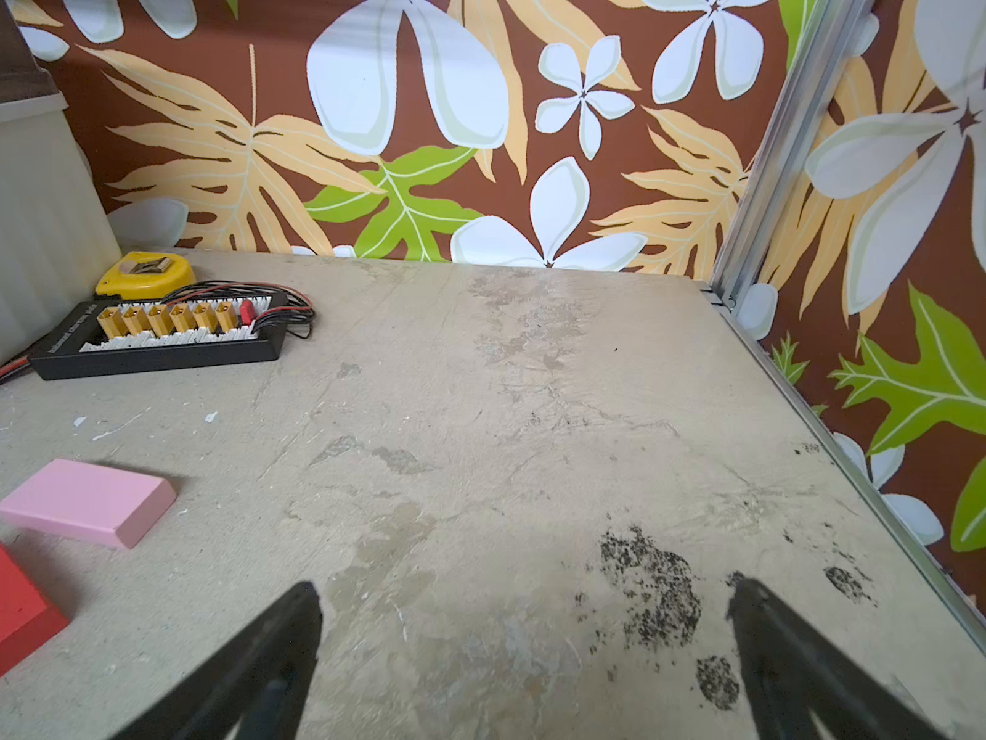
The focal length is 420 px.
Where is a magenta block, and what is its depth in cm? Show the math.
Location: (88, 502)
Endpoints: (78, 539), (93, 464)
Size in pixels = √((93 - 78)² + (539 - 464)²) = 76 px
True size ≈ 3.6 cm
Depth = focal length · true size / size in pixels = 420 · 3.6 / 76 = 19.9 cm
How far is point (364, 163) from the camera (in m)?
0.426
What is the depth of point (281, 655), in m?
0.080
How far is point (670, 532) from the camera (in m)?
0.232
